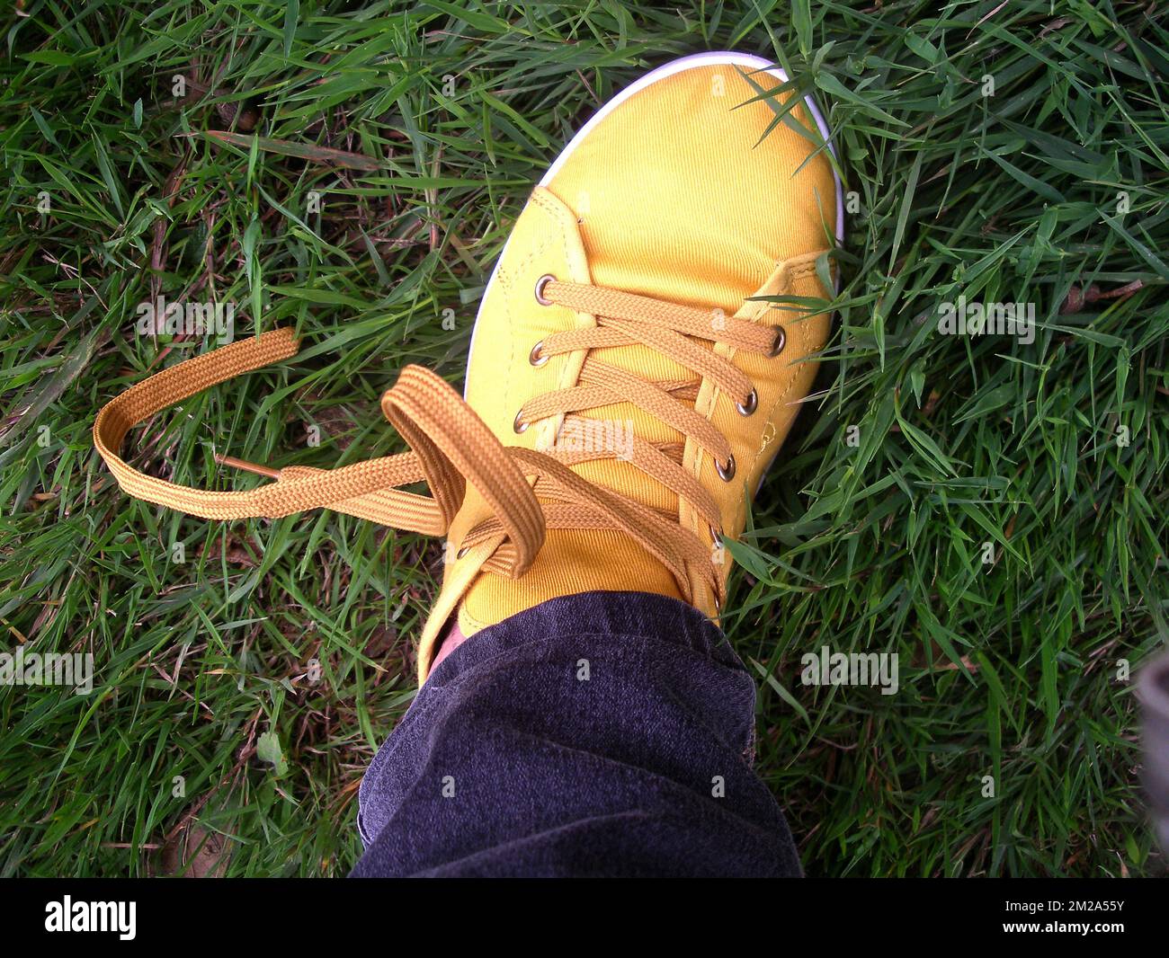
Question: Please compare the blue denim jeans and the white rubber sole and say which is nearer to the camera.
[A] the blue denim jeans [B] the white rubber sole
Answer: A

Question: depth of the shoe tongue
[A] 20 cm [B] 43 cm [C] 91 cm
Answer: B

